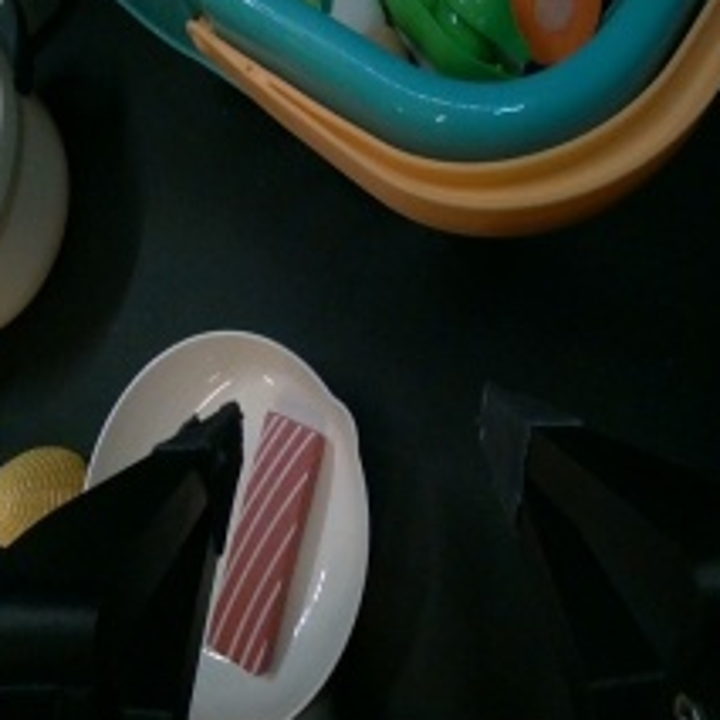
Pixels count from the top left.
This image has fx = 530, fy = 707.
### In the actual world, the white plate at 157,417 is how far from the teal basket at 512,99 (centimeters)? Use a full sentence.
Measured in 3D, the distance from the white plate at 157,417 to the teal basket at 512,99 is 18.1 centimeters.

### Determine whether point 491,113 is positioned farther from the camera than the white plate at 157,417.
no

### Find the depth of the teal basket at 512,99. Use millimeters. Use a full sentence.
Seen from the camera, the teal basket at 512,99 lies at a depth of 109 millimeters.

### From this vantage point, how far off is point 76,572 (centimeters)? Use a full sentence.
Measured from the camera, point 76,572 is 7.3 centimeters away.

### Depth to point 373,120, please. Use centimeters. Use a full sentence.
Point 373,120 sits 11.5 centimeters from the camera.

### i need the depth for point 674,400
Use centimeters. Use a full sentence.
Measured from the camera, point 674,400 is 21.4 centimeters away.

